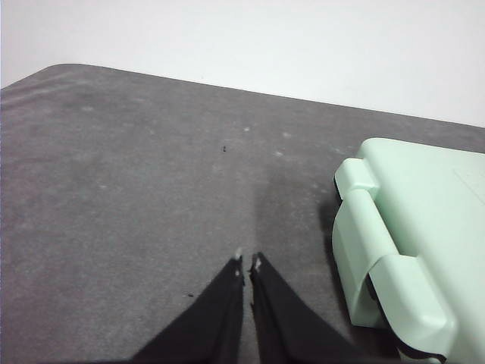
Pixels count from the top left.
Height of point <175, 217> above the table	0.0 in
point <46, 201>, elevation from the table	0.0 in
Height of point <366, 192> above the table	3.0 in
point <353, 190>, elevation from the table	2.9 in
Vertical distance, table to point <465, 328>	3.4 in
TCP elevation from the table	4.9 in
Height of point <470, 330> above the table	3.4 in
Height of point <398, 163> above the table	3.6 in
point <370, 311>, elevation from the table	0.9 in
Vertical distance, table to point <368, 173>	3.2 in
